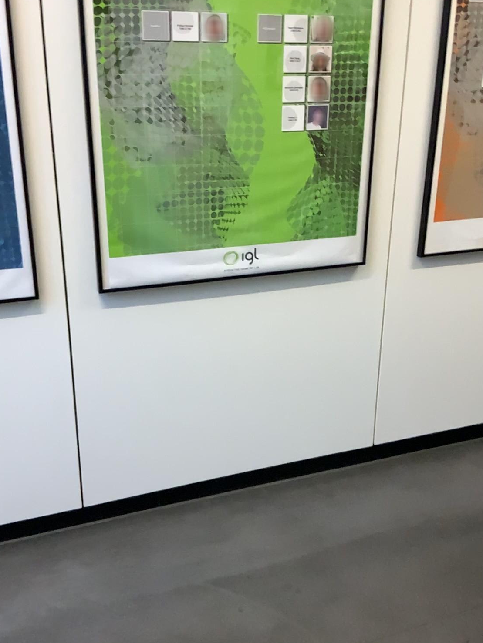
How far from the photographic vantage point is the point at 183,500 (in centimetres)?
251

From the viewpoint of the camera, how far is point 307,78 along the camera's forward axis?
2.09 meters

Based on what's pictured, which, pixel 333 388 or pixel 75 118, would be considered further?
pixel 333 388

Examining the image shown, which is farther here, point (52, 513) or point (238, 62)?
point (52, 513)

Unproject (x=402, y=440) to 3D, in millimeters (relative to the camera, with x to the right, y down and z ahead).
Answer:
(643, 478, 2793)

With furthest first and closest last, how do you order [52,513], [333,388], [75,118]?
[333,388] > [52,513] > [75,118]

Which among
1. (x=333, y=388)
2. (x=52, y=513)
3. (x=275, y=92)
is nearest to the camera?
(x=275, y=92)

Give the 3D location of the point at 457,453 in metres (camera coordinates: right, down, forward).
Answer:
(0.87, 0.53, 2.81)

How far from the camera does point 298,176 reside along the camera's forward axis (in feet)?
7.21

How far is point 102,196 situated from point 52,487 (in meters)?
0.98

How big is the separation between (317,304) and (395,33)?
0.92 m

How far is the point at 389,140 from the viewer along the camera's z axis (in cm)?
228

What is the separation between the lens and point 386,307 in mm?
2524

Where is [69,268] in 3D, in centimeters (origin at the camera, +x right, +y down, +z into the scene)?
(-51, -16, 207)

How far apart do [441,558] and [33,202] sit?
1.68 metres

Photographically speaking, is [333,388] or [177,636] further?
[333,388]

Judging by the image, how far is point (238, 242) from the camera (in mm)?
2209

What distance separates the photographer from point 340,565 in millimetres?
2239

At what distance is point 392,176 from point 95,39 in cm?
106

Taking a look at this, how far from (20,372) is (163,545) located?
737mm

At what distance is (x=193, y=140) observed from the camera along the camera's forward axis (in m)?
2.03

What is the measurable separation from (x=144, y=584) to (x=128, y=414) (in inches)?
20.6

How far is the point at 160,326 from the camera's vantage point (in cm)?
225
